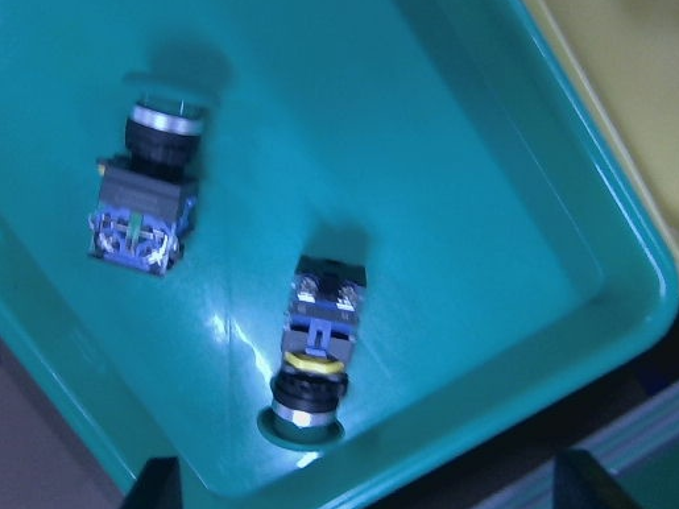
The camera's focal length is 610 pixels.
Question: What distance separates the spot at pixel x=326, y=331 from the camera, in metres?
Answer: 0.246 m

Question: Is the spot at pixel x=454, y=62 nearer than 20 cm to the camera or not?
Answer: No

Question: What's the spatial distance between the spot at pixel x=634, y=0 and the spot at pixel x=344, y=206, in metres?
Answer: 0.147 m

